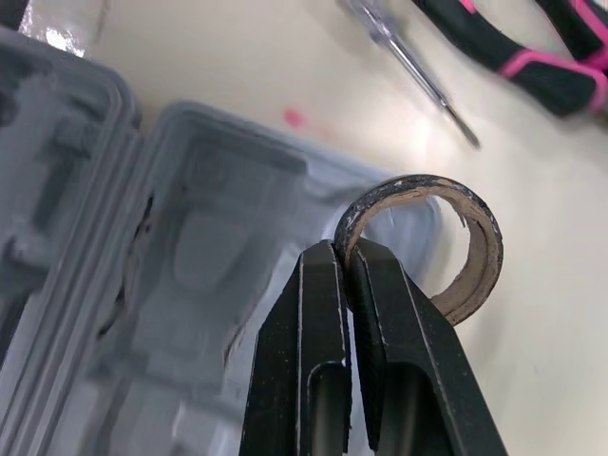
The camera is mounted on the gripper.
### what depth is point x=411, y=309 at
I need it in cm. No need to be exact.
The camera is 7 cm from point x=411, y=309.

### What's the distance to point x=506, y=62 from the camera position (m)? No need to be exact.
0.15 m from the camera.

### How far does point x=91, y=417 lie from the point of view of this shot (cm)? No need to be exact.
Depth: 15 cm.

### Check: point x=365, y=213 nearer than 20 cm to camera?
yes

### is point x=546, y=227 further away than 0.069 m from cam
yes

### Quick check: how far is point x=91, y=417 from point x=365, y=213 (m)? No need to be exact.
It comes to 0.14 m.

